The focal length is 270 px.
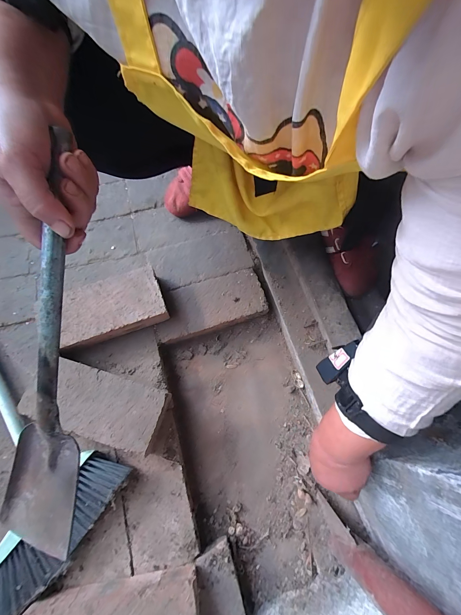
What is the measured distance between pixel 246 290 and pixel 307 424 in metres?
0.30

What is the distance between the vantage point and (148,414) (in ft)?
1.49

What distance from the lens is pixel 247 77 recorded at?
0.17 metres

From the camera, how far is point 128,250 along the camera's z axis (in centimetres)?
61.0

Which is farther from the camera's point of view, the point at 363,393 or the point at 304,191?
the point at 304,191

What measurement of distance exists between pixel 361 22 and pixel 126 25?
0.556 ft

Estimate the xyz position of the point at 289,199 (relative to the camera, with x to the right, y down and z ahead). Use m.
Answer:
(0.087, -0.160, 0.404)

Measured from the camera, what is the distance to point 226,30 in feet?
0.51

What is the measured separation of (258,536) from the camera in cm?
48.1

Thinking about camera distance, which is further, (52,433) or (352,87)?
(52,433)

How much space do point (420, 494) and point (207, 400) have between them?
361 millimetres

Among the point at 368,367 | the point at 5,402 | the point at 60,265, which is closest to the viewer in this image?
the point at 60,265

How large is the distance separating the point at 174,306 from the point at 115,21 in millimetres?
428

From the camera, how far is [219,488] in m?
0.51

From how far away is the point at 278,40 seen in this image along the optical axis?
15.2 cm

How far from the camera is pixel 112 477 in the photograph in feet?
1.42

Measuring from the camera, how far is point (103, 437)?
1.448 feet

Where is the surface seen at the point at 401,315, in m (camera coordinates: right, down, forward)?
(0.157, 0.007, 0.248)

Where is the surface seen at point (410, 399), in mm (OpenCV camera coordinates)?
(166, 85, 249)

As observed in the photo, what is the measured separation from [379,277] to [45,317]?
1.966 ft

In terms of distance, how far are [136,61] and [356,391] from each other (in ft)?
1.17

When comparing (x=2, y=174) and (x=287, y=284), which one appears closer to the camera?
(x=2, y=174)

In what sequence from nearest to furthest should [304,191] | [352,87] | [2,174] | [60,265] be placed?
[352,87] → [2,174] → [60,265] → [304,191]
